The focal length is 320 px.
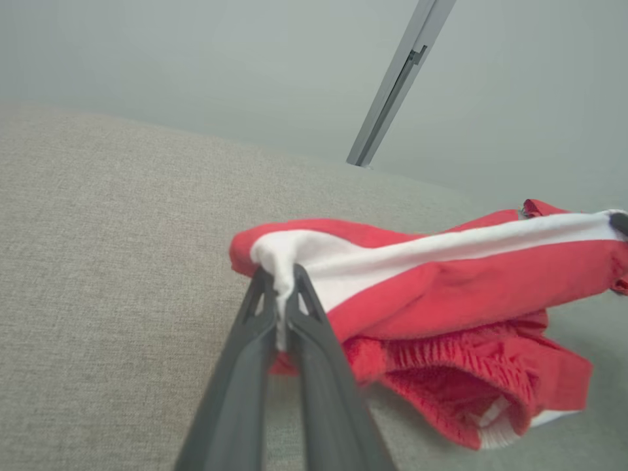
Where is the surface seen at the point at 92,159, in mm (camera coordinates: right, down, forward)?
(-195, -67, 269)

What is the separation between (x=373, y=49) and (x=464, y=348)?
615 millimetres

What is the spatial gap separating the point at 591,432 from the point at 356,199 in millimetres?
264

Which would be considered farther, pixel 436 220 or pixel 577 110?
pixel 577 110

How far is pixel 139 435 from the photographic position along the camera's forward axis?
14.1 centimetres

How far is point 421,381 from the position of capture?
18.3cm

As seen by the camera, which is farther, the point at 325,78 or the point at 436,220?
the point at 325,78

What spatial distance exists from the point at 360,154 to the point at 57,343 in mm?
724

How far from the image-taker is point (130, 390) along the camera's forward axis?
0.494ft

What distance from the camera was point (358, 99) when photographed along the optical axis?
0.683 meters

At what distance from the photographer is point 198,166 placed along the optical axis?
31.3 cm

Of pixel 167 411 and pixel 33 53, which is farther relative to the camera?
pixel 33 53

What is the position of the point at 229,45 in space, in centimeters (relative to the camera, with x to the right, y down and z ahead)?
(-14.8, -33.8, 55.7)

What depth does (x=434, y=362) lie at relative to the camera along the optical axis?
6.18 inches

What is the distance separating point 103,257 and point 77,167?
0.365ft

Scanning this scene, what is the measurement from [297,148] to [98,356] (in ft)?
2.077

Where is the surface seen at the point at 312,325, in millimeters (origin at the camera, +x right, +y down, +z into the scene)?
(0, 21, 78)

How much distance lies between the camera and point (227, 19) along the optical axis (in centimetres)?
52.9

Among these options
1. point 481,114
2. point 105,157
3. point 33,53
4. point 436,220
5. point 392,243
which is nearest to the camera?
point 392,243

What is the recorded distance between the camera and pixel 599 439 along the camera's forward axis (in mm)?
235

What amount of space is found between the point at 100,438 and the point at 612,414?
34.9 cm

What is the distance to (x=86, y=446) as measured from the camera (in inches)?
5.14

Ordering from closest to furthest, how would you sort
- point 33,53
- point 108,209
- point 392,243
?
point 392,243 → point 108,209 → point 33,53
